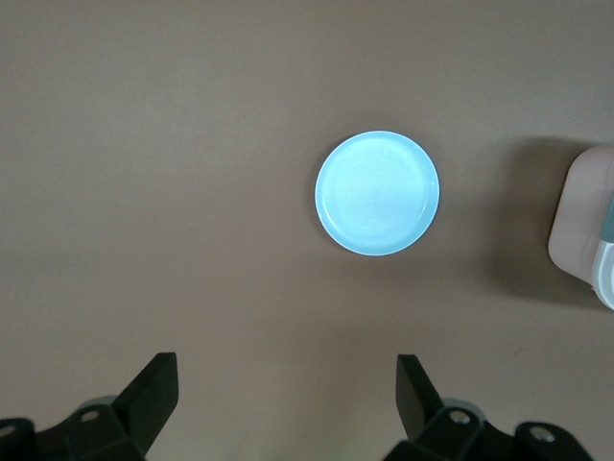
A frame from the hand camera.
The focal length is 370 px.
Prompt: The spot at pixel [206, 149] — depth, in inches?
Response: Estimated at 21.9 inches.

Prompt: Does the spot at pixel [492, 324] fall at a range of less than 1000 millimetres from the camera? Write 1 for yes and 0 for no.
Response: 1

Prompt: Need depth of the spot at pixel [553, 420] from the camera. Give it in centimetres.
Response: Maybe 65.3 centimetres.

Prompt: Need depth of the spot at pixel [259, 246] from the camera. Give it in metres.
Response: The depth is 0.586 metres.

